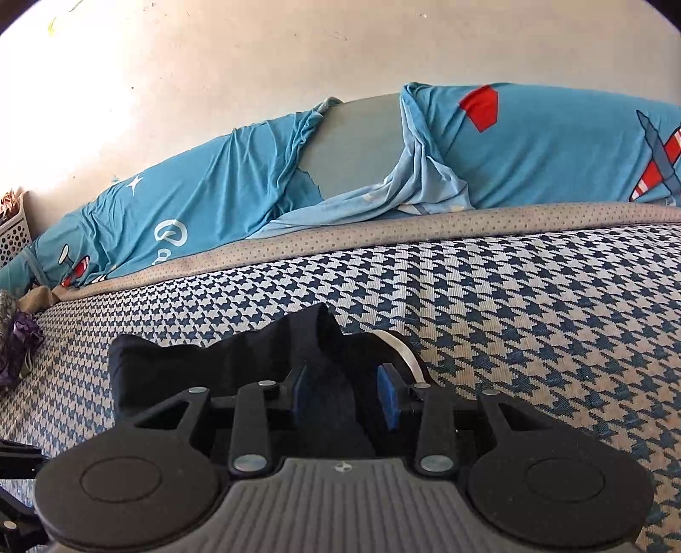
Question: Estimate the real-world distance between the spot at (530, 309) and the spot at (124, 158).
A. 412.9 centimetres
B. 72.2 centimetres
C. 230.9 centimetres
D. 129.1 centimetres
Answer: B.

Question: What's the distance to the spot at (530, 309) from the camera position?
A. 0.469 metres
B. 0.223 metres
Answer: B.

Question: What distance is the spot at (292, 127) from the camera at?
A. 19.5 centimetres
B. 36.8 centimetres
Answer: B.

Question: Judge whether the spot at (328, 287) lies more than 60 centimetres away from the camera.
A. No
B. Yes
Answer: A.

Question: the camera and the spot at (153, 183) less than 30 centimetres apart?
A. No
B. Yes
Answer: A.

